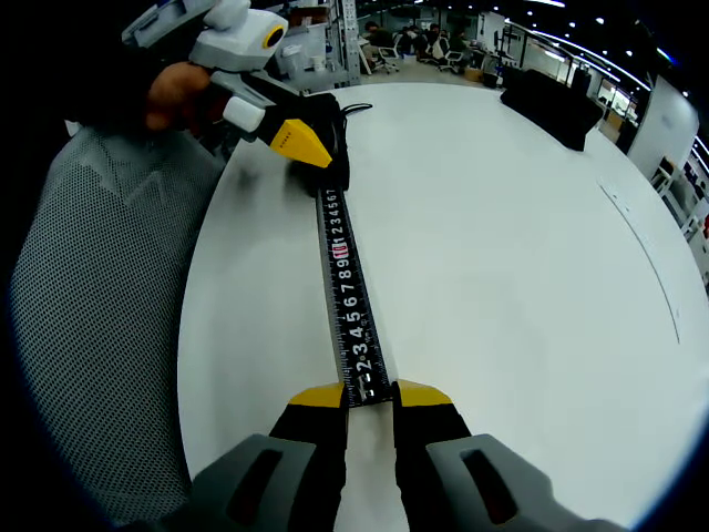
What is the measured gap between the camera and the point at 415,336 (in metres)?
0.141

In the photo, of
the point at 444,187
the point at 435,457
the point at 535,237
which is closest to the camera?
the point at 435,457

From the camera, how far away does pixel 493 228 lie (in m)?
0.180

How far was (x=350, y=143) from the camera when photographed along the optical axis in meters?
0.266

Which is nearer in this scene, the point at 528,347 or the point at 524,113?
the point at 528,347

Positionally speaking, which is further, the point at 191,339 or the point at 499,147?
the point at 499,147

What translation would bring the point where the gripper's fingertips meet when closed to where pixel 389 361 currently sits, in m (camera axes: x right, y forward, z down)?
(0.012, 0.008, -0.008)

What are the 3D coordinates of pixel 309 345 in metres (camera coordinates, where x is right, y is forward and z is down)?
(-0.034, 0.142, 0.046)

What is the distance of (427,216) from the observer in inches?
7.52

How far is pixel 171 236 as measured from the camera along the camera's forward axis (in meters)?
0.186

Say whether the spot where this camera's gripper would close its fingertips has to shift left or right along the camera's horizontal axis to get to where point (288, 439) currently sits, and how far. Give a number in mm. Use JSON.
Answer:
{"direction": "left", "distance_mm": 29}

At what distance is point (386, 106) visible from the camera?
0.337m

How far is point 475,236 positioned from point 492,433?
0.149 m

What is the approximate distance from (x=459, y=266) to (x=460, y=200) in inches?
2.98

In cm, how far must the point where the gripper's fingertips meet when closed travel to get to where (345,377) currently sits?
1.9

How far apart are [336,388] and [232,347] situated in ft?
0.313

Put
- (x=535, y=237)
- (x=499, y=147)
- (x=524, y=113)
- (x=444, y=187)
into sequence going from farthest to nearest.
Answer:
(x=524, y=113) → (x=499, y=147) → (x=444, y=187) → (x=535, y=237)

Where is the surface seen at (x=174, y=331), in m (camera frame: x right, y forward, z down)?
(-0.176, 0.162, 0.056)

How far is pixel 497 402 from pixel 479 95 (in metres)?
0.619

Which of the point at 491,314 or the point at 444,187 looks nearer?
the point at 491,314

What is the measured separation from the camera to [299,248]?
0.600 feet

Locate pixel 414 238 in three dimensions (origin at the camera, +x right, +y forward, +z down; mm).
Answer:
(41, 179, -26)

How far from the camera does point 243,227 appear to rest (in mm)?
204

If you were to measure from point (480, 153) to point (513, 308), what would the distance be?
0.209m

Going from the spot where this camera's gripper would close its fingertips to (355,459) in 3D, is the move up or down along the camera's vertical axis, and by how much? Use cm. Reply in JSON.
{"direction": "down", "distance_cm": 4.5}

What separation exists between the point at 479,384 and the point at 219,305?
195mm

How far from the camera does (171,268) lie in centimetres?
18.0
